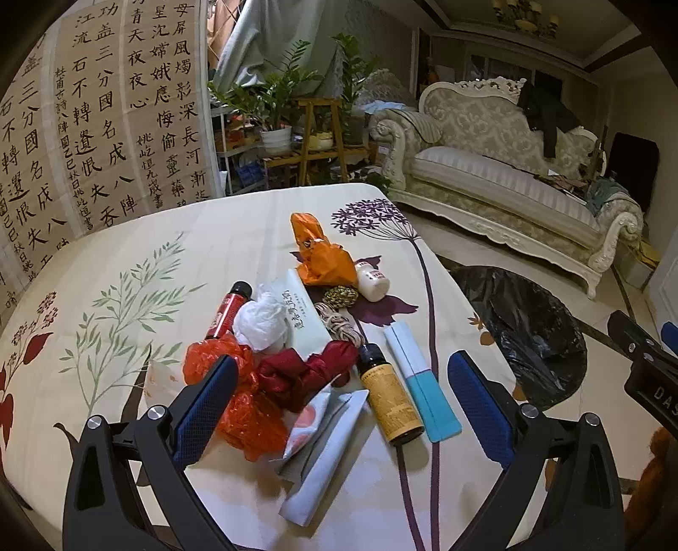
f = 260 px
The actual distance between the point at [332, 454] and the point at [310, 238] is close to 17.8 centimeters.
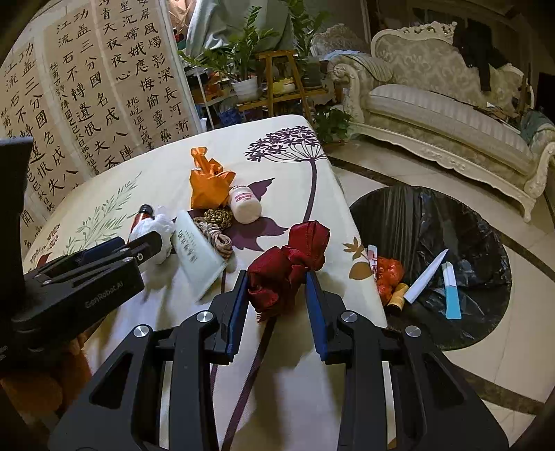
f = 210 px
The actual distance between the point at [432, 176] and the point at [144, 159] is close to 151.2 centimeters.
